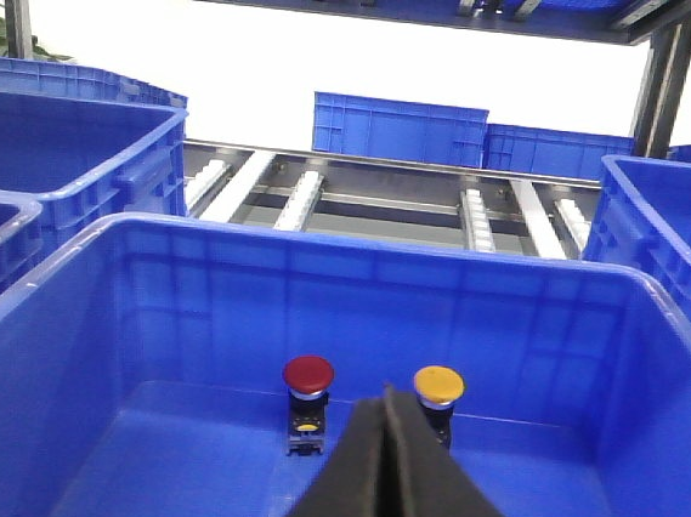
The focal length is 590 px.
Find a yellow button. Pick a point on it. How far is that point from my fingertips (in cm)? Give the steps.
Where the fingertips would meet: at (385, 440), depth ≈ 11.7 cm
Yellow button: at (439, 382), depth ≈ 43.7 cm
Forward = object depth − fingertip depth = 43.7 − 11.7 = 32.0 cm
Right of the fingertips ≈ 4.1 cm
Down from the fingertips ≈ 4.5 cm
Total distance = √(forward² + right² + down²) = √(32.0² + 4.1² + 4.5²) = 32.6 cm
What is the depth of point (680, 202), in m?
0.70
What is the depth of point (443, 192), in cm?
103.6
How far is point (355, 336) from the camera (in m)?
0.48
